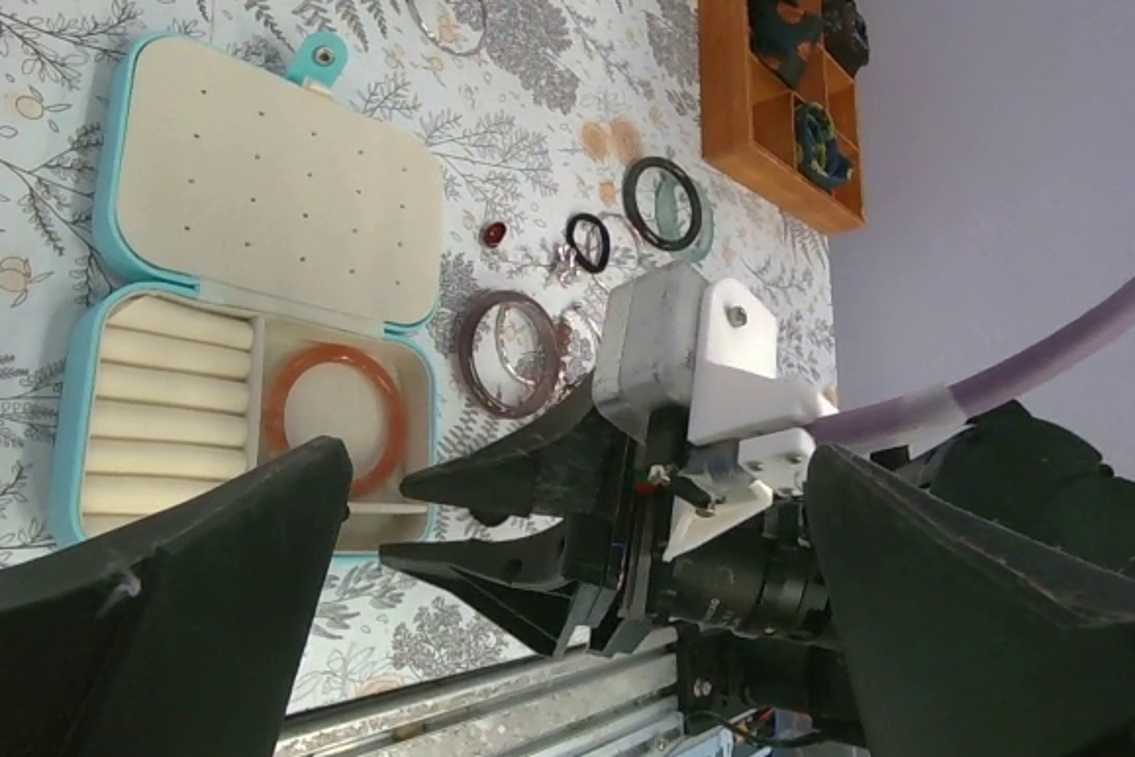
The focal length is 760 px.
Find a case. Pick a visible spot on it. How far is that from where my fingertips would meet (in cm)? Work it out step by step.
Where the fingertips would meet: pixel (566, 459), depth ≈ 14.9 cm
Case: pixel (265, 210), depth ≈ 33.6 cm
Forward = object depth − fingertip depth = 33.6 − 14.9 = 18.7 cm
Right of the fingertips ≈ -13.8 cm
Down from the fingertips ≈ -8.6 cm
Distance = √(forward² + right² + down²) = √(18.7² + (-13.8)² + (-8.6)²) = 24.8 cm
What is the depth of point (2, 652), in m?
0.063
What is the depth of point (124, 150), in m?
0.295
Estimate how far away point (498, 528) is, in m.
0.450
